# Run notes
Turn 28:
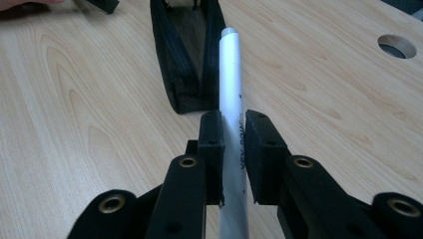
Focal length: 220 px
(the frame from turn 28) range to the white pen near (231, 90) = 11.8 cm
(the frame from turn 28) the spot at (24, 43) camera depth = 28.5 cm
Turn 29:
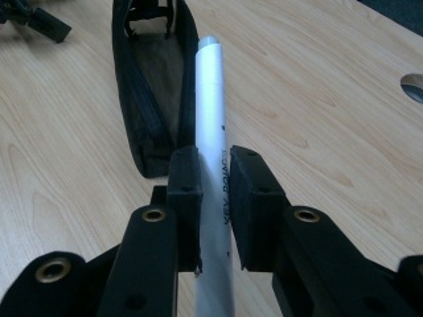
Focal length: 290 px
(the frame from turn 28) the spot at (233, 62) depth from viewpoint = 13.0 cm
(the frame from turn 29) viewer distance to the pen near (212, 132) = 11.4 cm
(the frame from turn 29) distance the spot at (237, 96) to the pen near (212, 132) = 19.7 cm
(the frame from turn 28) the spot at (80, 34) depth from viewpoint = 29.7 cm
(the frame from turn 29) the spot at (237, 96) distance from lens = 30.2 cm
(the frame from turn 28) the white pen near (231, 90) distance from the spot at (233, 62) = 2.2 cm
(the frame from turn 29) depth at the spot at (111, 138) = 25.9 cm
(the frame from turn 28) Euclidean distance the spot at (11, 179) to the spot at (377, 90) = 39.6 cm
